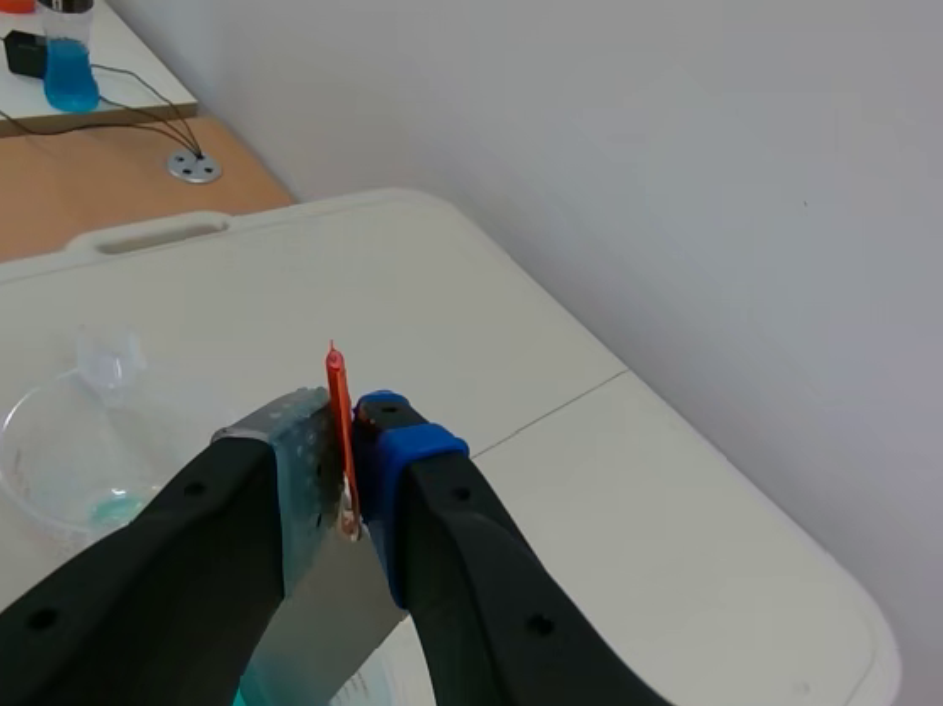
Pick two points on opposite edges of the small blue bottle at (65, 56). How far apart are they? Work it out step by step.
True size ≈ 5.3 cm
Edges: (47, 57), (89, 55)
Apparent size = √((89 - 47)² + (57 - 55)²) = 42 px
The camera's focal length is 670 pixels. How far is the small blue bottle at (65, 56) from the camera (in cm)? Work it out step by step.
Distance = focal length × true size / apparent size = 670 × 5.3 / 42 = 84.5 cm
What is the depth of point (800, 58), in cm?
44.9
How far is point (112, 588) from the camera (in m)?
0.07
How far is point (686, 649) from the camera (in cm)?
39.5
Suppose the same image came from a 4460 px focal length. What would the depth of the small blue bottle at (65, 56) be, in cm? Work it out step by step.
Distance = focal length × true size / apparent size = 4460 × 5.3 / 42 = 562.8 cm
